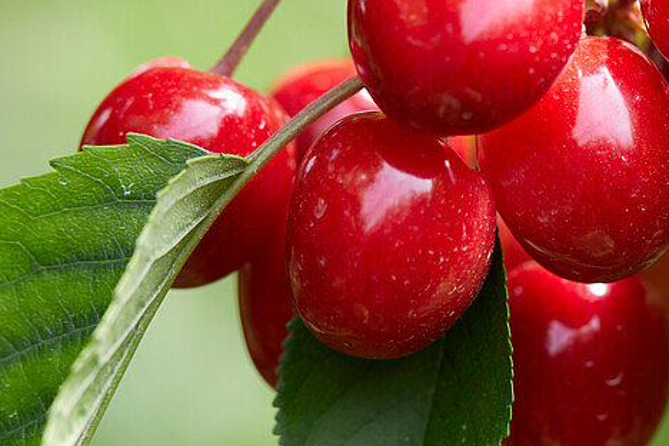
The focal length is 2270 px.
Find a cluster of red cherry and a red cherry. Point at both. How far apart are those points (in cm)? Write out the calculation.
Cluster of red cherry: pixel (559, 137), depth ~ 20.5 cm
Red cherry: pixel (592, 167), depth ~ 20.3 cm
Offset across the image ~ 0.4 cm
Depth offset = 20.5 - 20.3 = 0.2 cm
Distance = sqrt(offset across the image**2 + depth offset**2) = sqrt(0.4**2 + 0.2**2) = 0.4 cm
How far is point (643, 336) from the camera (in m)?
0.237
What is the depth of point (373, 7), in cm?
19.8
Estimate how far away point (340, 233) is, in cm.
20.4
